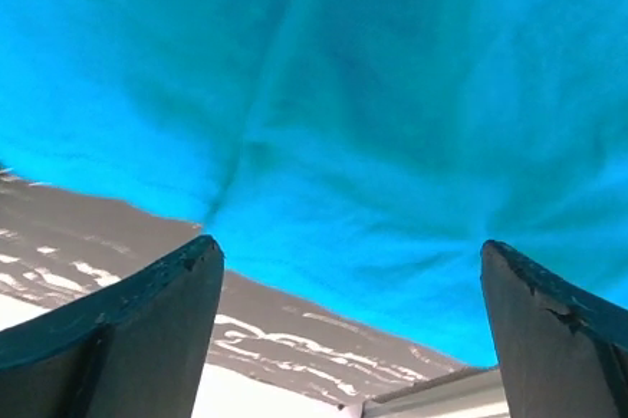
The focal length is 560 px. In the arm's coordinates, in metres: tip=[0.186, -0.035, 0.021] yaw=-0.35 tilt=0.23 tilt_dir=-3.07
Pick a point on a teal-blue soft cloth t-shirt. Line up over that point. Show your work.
Teal-blue soft cloth t-shirt: at (371, 52)
Spot straight below the gripper: (363, 202)
Offset right in the image ≈ 0.000 m
Offset up in the image ≈ 0.052 m
Image right, in the arm's axes = (cos(yaw), sin(yaw)) = (cos(-0.35), sin(-0.35)) = (0.939, -0.343)
Image up, in the arm's axes = (-sin(yaw), cos(yaw)) = (0.343, 0.939)
Move = offset right × image right + offset up × image up = 0.000 × (0.939, -0.343) + 0.052 × (0.343, 0.939) = (0.018, 0.049) m
Target = tip + move = (0.186, -0.035) + (0.018, 0.049) = (0.204, 0.014) m
Distance to move = √(0.018² + 0.049²) = 0.052 m
Lined up before moving (within 0.02 m)? 0.052 ≥ 0.02, so no
